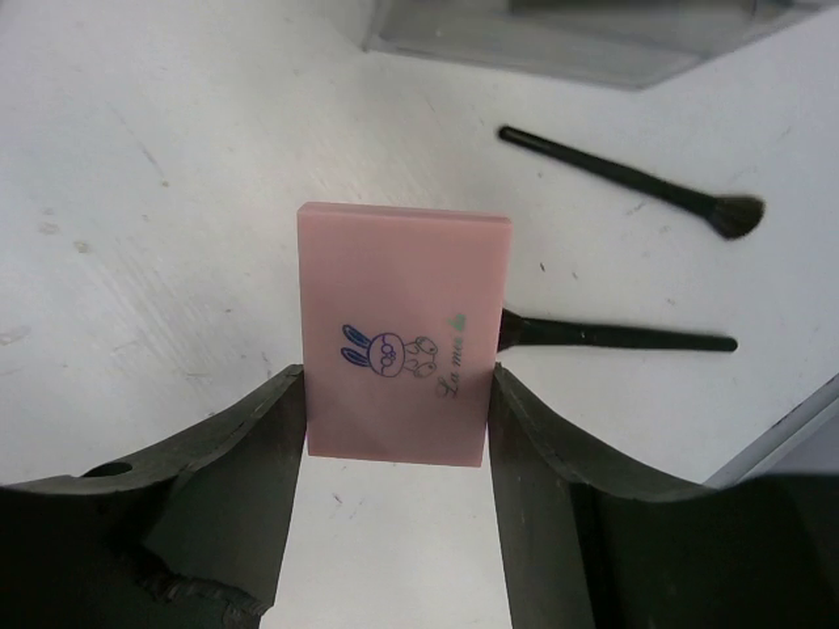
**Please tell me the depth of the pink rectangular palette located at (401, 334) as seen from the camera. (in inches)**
5.3 in

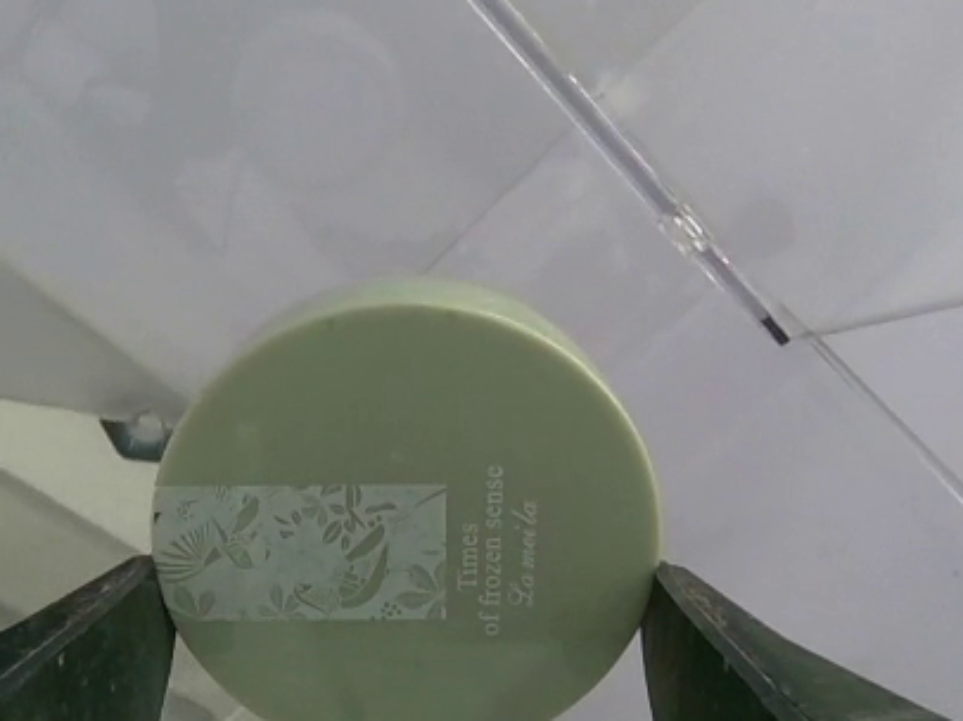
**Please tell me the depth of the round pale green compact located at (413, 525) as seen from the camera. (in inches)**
5.3 in

